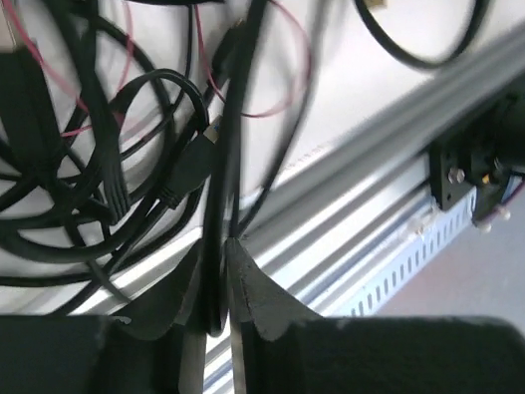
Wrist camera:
Relative to the gripper, is the aluminium rail at (418,148) on the left? Reply YES or NO.
Answer:
NO
What is the distance between the camera and the aluminium rail at (418,148)?
Answer:
about 0.303 m
